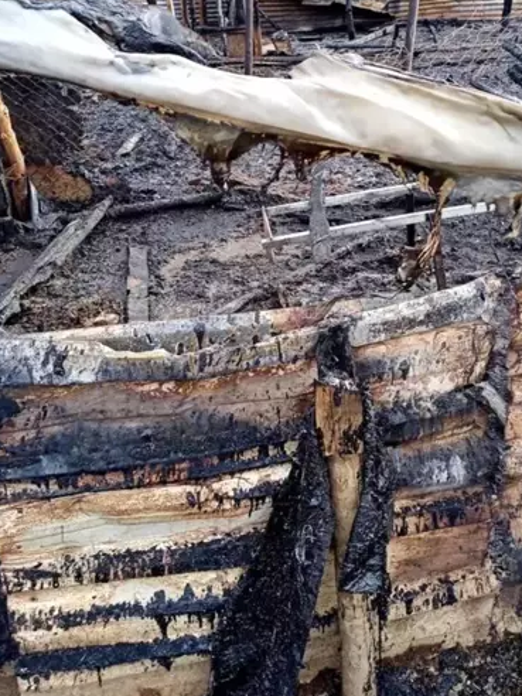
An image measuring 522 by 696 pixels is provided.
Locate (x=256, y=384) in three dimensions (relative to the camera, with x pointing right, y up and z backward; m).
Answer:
(-0.01, -0.09, -2.06)

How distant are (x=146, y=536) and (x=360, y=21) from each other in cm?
1453

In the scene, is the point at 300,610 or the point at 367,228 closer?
the point at 300,610

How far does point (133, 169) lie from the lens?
7.41m

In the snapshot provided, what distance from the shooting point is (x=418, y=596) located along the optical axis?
2405 mm

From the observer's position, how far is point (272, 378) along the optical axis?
206 cm

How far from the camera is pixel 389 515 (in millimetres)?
2187

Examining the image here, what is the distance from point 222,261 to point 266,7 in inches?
427

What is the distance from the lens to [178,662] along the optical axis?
7.42 ft

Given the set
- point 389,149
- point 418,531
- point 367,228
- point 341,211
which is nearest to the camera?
point 389,149

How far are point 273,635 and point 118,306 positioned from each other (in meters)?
3.07

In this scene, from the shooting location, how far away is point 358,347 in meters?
2.07

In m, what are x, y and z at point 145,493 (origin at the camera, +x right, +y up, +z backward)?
(-0.29, -0.36, -2.08)

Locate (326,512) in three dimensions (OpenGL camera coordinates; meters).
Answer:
(0.17, -0.42, -2.14)

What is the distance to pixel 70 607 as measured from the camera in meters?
2.14

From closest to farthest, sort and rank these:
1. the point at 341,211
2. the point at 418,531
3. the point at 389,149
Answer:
the point at 389,149 → the point at 418,531 → the point at 341,211

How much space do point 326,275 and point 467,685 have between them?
280cm

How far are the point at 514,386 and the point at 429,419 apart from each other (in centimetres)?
27

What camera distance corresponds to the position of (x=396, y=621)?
2436 millimetres

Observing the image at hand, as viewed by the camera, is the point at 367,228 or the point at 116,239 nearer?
the point at 367,228

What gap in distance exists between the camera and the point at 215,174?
197 cm

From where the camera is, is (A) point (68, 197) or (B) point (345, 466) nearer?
(B) point (345, 466)

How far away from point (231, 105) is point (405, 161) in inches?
17.9
